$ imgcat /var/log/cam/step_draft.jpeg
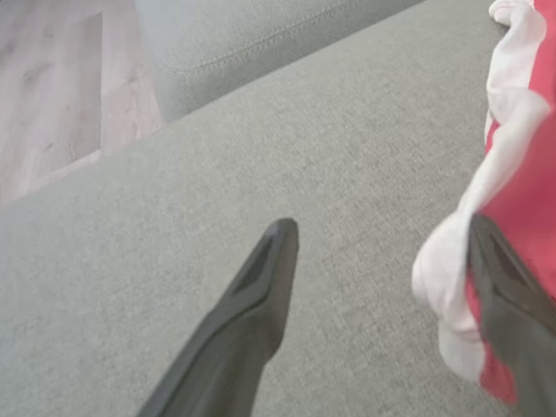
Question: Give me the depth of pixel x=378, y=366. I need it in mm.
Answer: The depth is 149 millimeters.

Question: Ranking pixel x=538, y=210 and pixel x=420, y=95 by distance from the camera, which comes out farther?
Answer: That would be pixel x=420, y=95.

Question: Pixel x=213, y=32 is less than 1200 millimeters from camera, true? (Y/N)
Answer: Y

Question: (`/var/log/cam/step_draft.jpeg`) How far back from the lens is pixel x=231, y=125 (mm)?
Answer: Roughly 308 millimeters.

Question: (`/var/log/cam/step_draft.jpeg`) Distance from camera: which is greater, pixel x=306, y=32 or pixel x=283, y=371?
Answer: It's pixel x=306, y=32.

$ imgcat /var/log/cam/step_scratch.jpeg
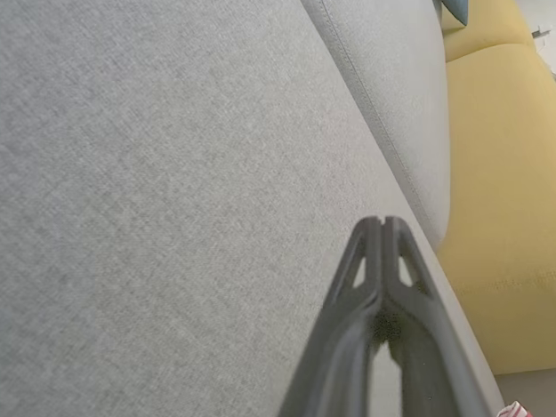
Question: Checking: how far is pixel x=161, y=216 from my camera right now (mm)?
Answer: 191 millimeters.

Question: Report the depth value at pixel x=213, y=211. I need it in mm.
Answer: That's 213 millimeters.

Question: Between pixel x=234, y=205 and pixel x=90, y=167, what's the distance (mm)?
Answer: Around 71 millimeters, point to point.

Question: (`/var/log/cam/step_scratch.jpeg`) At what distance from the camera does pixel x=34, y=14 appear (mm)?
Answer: Looks like 170 millimeters.

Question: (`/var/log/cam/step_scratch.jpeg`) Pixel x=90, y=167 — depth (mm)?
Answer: Somewhere near 172 millimeters.

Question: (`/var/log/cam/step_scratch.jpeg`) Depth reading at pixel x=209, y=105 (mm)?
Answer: About 229 millimeters from the camera.

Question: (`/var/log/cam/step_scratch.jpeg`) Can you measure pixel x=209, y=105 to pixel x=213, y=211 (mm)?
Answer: Looks like 56 millimeters.

